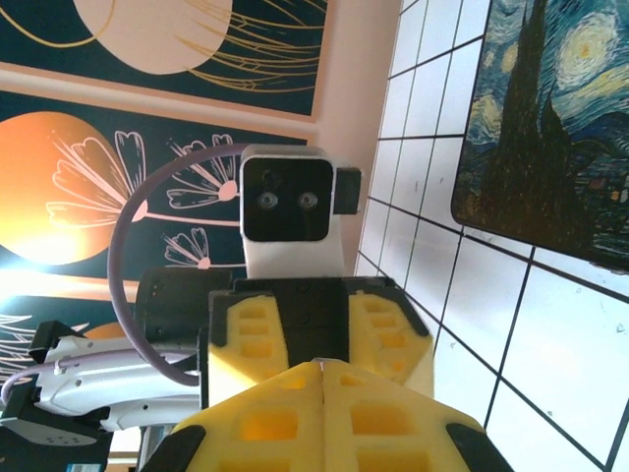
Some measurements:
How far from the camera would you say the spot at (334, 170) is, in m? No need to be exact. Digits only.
0.17
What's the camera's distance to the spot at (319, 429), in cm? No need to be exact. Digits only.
6
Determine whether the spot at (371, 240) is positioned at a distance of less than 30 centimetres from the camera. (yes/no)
no
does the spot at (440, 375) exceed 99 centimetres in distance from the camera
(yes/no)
no
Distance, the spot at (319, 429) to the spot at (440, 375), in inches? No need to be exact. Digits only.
15
